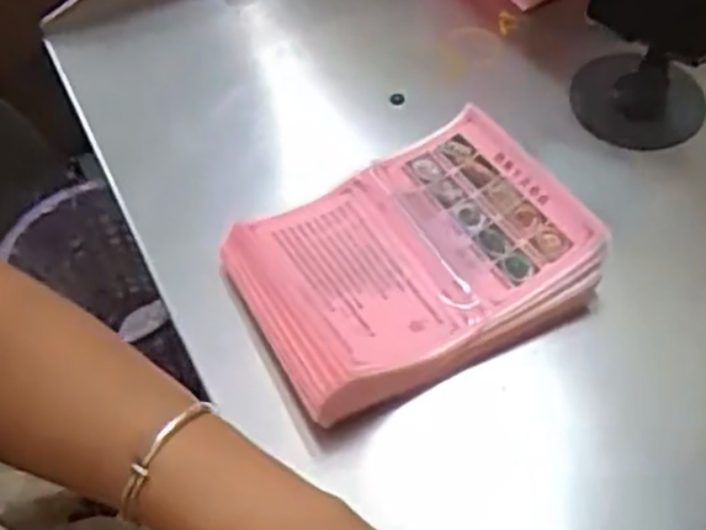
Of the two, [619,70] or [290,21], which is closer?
[619,70]

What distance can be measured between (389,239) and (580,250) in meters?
0.101

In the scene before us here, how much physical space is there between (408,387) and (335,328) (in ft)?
0.154

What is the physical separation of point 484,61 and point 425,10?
59 millimetres

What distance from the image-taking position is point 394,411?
431 millimetres

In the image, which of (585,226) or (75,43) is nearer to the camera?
(585,226)

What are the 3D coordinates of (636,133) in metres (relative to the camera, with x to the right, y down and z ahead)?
(0.179, -0.083, 0.549)

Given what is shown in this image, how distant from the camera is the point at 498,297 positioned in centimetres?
45.0

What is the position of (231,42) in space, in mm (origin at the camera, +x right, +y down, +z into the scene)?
(-86, -157, 623)

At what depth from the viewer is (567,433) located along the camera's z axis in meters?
0.467

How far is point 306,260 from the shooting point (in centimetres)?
45.9

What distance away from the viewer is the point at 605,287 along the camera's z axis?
45.8 centimetres

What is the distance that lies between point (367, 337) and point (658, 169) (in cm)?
22.4

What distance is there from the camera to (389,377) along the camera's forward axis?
16.33 inches

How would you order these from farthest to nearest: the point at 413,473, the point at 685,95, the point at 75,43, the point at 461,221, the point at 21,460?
the point at 75,43
the point at 685,95
the point at 461,221
the point at 413,473
the point at 21,460

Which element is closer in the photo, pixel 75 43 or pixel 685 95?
pixel 685 95

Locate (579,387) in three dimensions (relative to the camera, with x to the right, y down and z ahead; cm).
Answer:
(12.4, 6.7, 46.5)

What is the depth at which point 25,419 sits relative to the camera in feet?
1.186

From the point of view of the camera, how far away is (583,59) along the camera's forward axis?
58.6cm

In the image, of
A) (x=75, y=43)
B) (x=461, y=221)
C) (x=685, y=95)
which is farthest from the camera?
(x=75, y=43)

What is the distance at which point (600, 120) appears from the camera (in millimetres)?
562

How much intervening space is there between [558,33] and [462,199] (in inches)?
7.31

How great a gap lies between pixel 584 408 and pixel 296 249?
18.0cm
